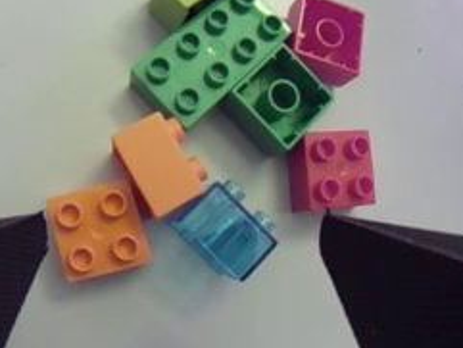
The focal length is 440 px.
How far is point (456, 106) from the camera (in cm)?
20.4
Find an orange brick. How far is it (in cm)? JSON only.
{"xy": [91, 214], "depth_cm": 14.9}
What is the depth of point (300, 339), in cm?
16.5
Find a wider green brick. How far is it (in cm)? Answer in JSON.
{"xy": [219, 47], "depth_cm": 17.1}
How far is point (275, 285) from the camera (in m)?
0.170
